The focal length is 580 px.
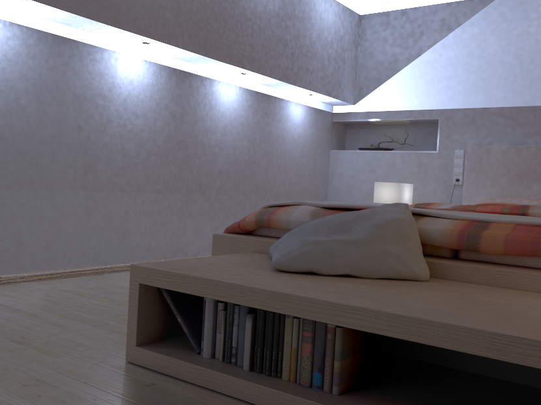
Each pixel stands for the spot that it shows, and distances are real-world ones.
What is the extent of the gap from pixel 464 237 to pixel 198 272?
2.89 feet

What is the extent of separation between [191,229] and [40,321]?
6.08 feet

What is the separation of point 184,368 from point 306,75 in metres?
3.44

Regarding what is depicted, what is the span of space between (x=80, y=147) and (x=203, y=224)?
1.18 metres

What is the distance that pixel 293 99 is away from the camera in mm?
4957

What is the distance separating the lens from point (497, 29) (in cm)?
471

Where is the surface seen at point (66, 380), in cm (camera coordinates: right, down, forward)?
(-56, 49, 158)

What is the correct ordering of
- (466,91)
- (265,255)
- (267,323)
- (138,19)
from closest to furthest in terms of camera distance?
(267,323) → (265,255) → (138,19) → (466,91)

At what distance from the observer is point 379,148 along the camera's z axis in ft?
17.5

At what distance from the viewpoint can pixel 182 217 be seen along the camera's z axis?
3.91m

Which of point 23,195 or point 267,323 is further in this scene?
point 23,195

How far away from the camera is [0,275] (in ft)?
9.32

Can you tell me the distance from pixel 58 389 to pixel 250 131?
10.4 ft

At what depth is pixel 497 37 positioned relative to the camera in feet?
15.4

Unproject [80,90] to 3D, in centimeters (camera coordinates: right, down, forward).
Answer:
(-105, -62, 317)

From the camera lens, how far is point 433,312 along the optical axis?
1.33 meters

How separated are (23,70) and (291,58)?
2179mm

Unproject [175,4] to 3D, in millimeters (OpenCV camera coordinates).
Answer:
(-565, -1181, 3418)

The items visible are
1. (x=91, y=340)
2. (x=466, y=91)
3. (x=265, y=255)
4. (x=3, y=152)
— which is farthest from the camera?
(x=466, y=91)

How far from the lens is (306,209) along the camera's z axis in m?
2.34

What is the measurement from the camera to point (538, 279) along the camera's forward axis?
1.72m

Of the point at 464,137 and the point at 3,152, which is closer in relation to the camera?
the point at 3,152

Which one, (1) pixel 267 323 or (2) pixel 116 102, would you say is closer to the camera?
(1) pixel 267 323
